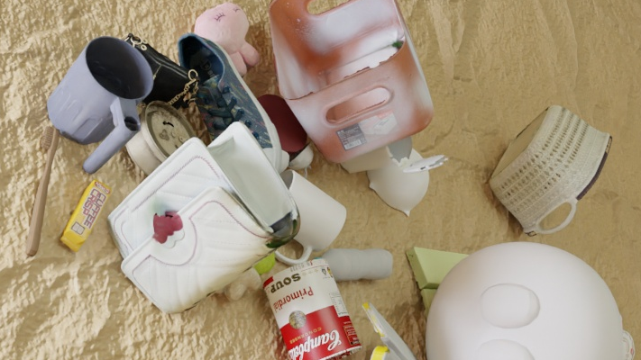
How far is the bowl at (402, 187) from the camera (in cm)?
130.2
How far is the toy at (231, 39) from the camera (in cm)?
117.7
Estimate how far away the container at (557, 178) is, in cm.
150.2
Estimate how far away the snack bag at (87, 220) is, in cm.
90.6
